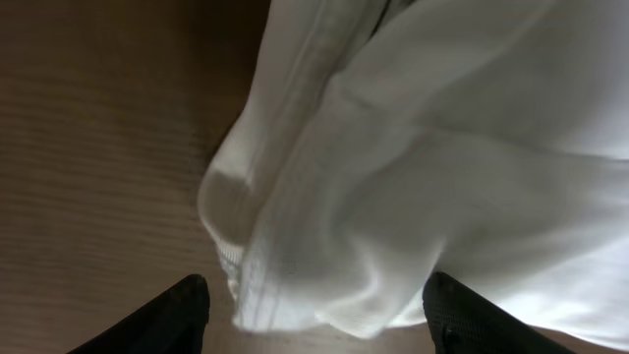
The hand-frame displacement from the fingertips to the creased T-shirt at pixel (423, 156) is 3.1 cm to the right, 3.8 cm up and 1.2 cm forward.
